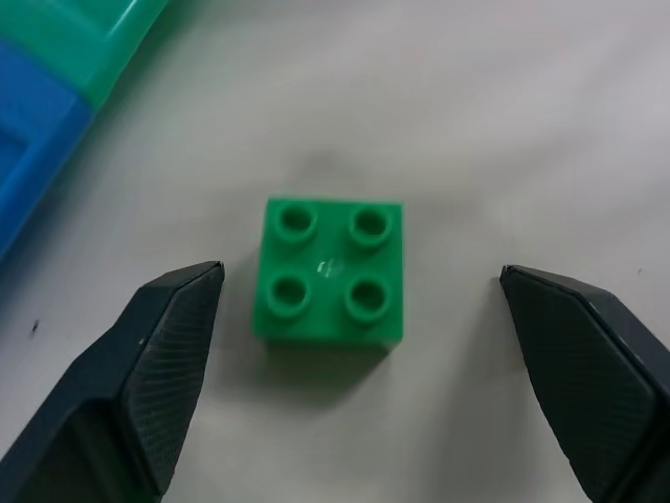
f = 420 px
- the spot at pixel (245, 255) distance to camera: 0.115m.
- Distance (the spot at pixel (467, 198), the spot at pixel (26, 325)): 0.125m.
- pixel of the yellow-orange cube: No yellow-orange cube in this image.
